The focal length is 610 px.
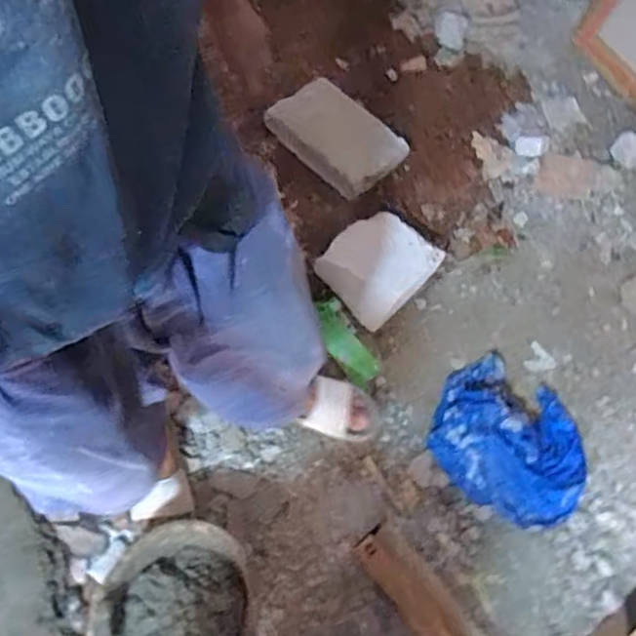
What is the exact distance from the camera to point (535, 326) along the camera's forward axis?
4.641 ft

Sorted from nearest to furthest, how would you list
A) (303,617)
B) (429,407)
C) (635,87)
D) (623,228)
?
(303,617) → (429,407) → (623,228) → (635,87)

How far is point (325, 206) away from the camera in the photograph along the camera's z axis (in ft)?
5.048

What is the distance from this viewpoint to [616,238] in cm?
154.9

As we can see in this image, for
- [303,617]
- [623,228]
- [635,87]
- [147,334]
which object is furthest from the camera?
[635,87]

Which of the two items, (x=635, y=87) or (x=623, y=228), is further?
(x=635, y=87)

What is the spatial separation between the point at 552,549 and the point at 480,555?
14.7cm

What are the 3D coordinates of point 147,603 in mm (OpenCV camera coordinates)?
(-273, 457, 978)

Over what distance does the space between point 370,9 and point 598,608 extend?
5.476 feet

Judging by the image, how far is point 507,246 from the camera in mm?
1521

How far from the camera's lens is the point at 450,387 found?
51.35 inches

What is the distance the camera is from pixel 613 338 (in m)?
1.427

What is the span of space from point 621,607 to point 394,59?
1.453 meters

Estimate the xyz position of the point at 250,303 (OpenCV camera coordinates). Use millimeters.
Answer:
(-74, -15, 665)

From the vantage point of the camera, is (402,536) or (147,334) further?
(402,536)

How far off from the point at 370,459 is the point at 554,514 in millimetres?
377

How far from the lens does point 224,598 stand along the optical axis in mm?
990

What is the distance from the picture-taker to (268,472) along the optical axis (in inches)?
48.67

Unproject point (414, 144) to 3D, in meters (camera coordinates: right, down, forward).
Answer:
(0.258, -0.465, 1.640)

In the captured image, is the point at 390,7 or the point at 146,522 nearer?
the point at 146,522

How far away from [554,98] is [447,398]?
1.024 metres

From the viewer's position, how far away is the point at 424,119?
1666 mm

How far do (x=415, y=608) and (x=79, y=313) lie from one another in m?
0.959
